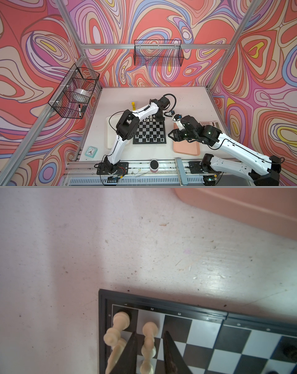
the board at (205, 333) side-to-side offset: 0.058 m right
